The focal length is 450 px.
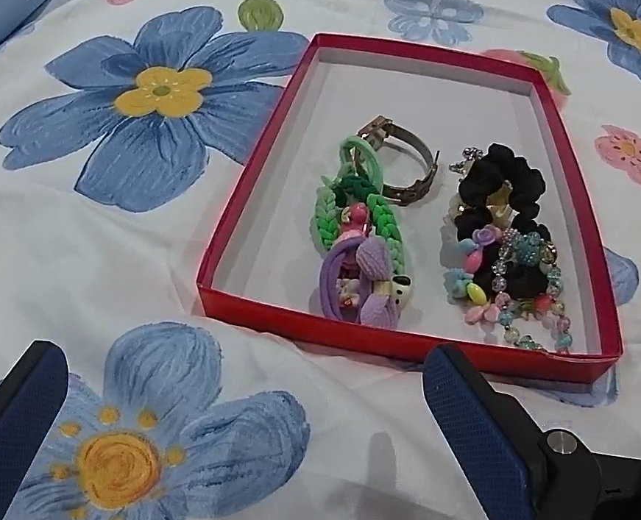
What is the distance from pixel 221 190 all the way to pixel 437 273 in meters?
0.14

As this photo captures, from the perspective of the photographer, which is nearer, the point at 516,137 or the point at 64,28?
the point at 516,137

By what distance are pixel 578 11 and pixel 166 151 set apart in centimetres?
54.2

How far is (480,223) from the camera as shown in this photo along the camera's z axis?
23.4 centimetres

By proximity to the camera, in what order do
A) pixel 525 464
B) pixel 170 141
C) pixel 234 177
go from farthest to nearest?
pixel 170 141, pixel 234 177, pixel 525 464

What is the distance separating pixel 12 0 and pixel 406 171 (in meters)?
0.47

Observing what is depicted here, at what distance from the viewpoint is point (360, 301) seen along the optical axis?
0.690 feet

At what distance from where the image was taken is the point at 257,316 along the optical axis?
202mm

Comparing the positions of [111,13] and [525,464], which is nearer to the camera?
[525,464]

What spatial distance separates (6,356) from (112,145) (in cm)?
18.2

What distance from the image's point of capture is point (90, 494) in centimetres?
14.2

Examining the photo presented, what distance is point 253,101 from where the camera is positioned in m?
0.34

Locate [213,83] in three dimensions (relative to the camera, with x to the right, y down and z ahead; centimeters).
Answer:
(-8.7, -14.7, 35.1)

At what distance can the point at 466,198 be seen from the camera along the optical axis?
0.24 m

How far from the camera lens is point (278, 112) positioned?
298 mm

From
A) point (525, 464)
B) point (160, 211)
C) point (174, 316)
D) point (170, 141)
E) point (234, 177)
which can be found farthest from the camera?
point (170, 141)

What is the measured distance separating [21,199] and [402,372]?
25.1 centimetres

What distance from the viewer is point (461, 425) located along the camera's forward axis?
9.7cm

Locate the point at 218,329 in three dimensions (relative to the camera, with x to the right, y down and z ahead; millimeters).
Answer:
(-42, 29, 184)

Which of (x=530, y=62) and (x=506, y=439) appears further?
(x=530, y=62)

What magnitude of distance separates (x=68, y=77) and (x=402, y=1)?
363mm

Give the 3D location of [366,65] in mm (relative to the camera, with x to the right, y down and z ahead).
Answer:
(46, -173, 383)

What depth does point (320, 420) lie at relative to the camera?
0.493 ft
